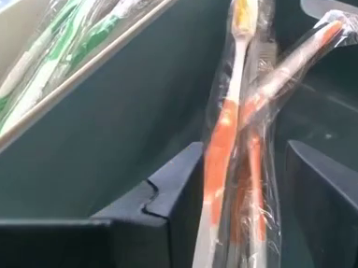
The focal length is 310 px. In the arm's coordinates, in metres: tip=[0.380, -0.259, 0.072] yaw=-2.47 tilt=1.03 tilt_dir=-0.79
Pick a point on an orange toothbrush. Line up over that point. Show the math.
Orange toothbrush: pixel (229, 109)
Spot straight below the gripper: (260, 195)
Offset right in the image: about -0.011 m
Offset up in the image: about 0.039 m
Image right, in the arm's axes = (cos(yaw), sin(yaw)) = (cos(-2.47), sin(-2.47)) = (-0.783, -0.622)
Image up, in the arm's axes = (-sin(yaw), cos(yaw)) = (0.622, -0.783)
Move = offset right * image right + offset up * image up = -0.011 * (-0.783, -0.622) + 0.039 * (0.622, -0.783) = (0.033, -0.024) m
Target = tip + move = (0.380, -0.259) + (0.033, -0.024) = (0.413, -0.283) m
Distance to move = sqrt(0.033^2 + (-0.024)^2) = 0.041 m
Lined up before the move (within 0.02 m)? 0.041 >= 0.02, so no
